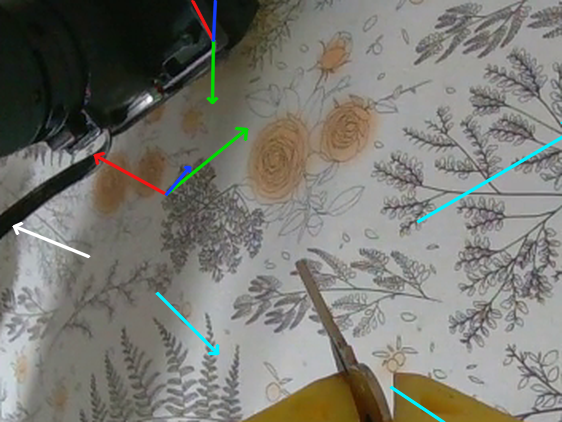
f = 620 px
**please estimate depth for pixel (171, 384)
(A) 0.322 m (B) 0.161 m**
(A) 0.322 m

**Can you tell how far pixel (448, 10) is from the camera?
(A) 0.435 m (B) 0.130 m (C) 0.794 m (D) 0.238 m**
(D) 0.238 m

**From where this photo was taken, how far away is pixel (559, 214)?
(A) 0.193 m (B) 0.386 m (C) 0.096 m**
(A) 0.193 m

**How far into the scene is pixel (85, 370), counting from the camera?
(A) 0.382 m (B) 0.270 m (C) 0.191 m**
(A) 0.382 m

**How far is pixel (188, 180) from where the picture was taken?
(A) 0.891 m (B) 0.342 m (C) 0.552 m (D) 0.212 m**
(B) 0.342 m

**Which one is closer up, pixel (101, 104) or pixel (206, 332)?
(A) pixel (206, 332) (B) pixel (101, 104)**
(B) pixel (101, 104)

